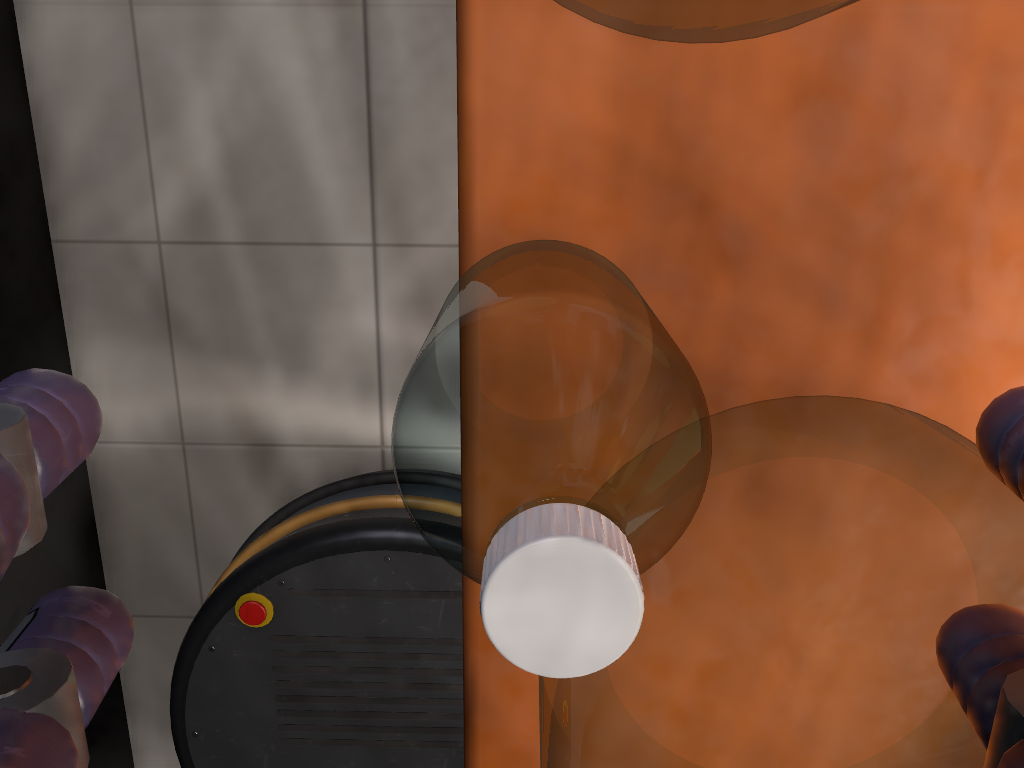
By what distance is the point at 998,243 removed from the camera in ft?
1.173

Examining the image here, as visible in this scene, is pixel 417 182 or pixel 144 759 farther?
pixel 144 759

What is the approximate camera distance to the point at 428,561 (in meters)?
0.960

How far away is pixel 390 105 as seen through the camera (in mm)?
1057

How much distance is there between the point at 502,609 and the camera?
0.542ft

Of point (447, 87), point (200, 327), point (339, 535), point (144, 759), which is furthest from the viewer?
point (144, 759)

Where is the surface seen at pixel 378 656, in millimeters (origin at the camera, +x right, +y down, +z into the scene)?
(-166, 339, 999)

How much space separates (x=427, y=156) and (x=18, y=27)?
548mm

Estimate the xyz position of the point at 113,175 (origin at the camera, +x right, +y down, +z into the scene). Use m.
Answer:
(-0.541, -0.283, 1.090)

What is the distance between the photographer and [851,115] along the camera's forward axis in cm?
34.3

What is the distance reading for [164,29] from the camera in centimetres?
103.5

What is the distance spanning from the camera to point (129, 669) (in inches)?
52.08

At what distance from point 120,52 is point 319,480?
2.100ft

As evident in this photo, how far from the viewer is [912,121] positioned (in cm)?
34.3

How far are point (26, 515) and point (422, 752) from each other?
1.039m

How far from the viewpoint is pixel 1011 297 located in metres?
0.364

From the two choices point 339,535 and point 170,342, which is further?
point 170,342

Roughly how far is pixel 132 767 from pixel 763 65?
1.506 m

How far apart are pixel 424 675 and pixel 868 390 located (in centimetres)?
77.6

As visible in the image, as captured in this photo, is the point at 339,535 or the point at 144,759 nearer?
the point at 339,535

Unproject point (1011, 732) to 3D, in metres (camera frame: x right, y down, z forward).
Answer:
(0.078, 0.054, 0.126)

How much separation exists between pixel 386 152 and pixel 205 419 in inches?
18.76

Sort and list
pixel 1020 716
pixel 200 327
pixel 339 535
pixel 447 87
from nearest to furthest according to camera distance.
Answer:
pixel 1020 716 < pixel 339 535 < pixel 447 87 < pixel 200 327
